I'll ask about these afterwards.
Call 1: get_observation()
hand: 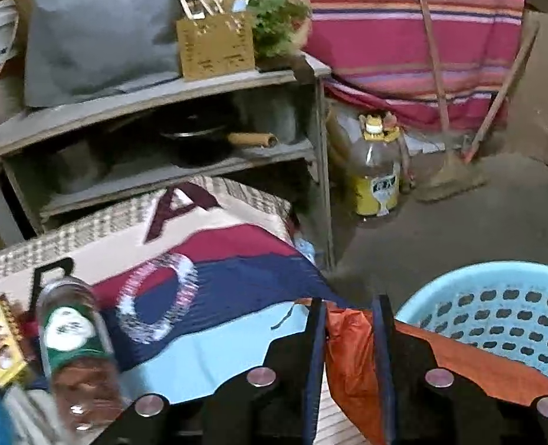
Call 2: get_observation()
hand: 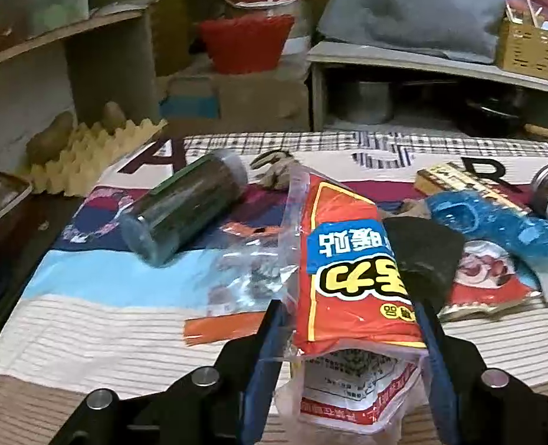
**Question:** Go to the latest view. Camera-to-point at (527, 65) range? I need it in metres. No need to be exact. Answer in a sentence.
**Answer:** The point at (527, 65) appears at a camera distance of 0.66 meters.

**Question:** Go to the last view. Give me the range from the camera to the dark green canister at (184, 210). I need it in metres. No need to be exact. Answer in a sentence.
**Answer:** Measured from the camera, the dark green canister at (184, 210) is 0.32 meters away.

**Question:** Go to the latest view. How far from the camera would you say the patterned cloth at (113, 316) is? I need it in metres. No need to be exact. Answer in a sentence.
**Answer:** The scene depth at the patterned cloth at (113, 316) is 0.27 meters.

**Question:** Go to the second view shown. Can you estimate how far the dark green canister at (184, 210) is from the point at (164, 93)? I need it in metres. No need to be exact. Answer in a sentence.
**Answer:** The point at (164, 93) and the dark green canister at (184, 210) are 0.57 meters apart.

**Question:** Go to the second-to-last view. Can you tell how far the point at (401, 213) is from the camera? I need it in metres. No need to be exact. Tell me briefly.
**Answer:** The scene depth at the point at (401, 213) is 1.16 meters.

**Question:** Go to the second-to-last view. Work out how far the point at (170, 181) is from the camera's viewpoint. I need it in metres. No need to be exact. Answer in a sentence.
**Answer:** The point at (170, 181) has a depth from the camera of 0.80 meters.

